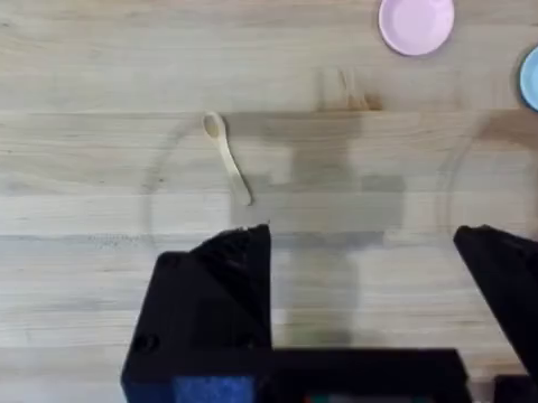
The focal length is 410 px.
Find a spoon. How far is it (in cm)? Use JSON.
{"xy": [213, 122], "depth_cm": 45.3}
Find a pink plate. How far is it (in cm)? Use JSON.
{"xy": [415, 20], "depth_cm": 43.3}
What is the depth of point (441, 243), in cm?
47.3
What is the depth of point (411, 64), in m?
0.447
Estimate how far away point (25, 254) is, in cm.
47.0
